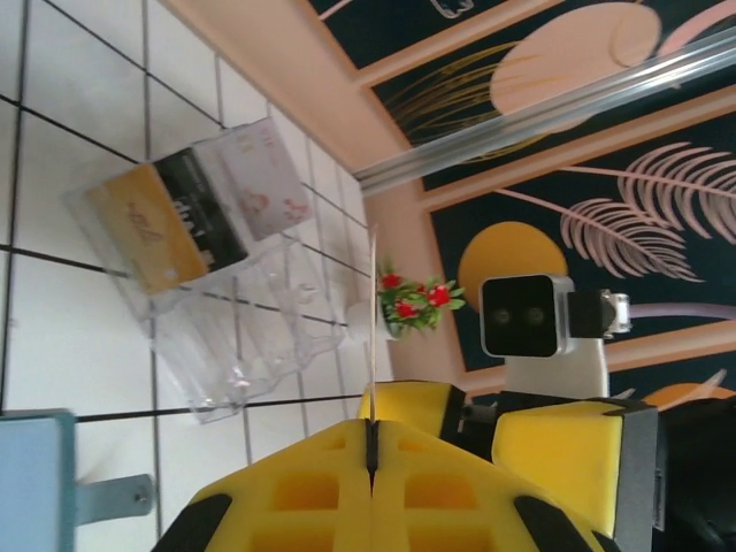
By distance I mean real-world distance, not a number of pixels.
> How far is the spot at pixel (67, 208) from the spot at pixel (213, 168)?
About 10.0 cm.
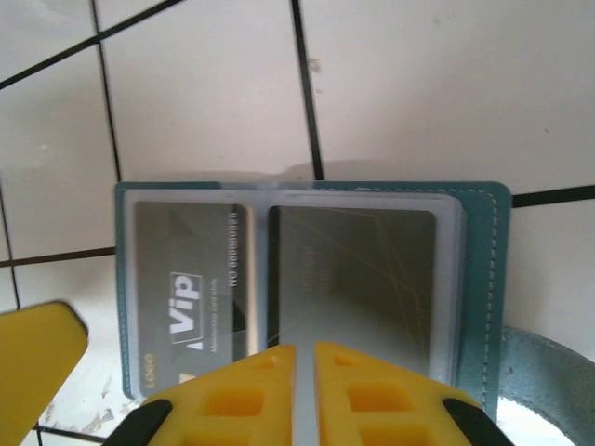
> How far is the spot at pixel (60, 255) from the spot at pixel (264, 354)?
About 16.6 cm.
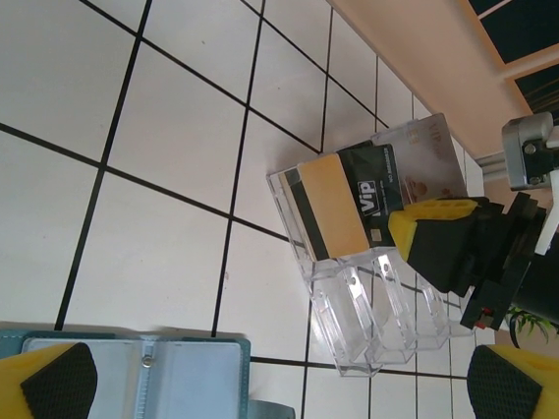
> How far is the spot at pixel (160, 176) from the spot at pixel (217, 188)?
About 4.7 cm.
